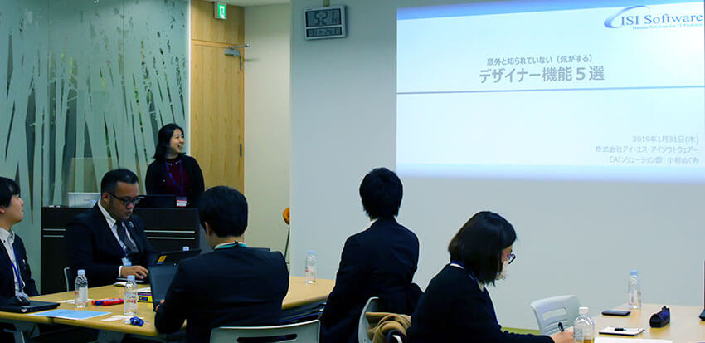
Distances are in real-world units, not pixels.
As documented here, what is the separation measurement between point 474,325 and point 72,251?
268 cm

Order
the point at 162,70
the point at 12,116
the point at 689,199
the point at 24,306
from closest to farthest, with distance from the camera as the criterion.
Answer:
the point at 24,306, the point at 689,199, the point at 12,116, the point at 162,70

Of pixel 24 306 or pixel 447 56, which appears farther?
pixel 447 56

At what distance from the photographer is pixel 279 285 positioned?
10.8 ft

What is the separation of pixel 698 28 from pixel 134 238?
4.32m

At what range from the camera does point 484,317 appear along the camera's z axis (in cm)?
285

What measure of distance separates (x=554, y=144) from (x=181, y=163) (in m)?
3.43

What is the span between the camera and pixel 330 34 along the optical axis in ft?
22.6

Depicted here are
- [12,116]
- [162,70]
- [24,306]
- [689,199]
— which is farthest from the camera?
[162,70]

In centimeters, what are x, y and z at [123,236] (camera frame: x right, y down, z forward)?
(-140, 39, 472)

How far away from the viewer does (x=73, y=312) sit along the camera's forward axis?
12.1 ft

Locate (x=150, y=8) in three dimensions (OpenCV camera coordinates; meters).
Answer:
(-2.23, -1.80, 8.55)

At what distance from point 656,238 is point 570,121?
3.64 ft

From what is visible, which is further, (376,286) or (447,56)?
(447,56)

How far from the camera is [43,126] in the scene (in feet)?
24.3

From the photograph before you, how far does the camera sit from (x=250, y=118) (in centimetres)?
966

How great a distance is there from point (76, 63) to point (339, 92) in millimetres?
2800

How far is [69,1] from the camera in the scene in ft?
25.1

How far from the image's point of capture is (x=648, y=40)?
588 cm

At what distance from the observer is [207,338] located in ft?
10.4

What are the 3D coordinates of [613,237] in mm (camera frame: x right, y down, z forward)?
(2041, 519, 6062)

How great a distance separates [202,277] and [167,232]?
3947 millimetres

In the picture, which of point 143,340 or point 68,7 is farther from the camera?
point 68,7
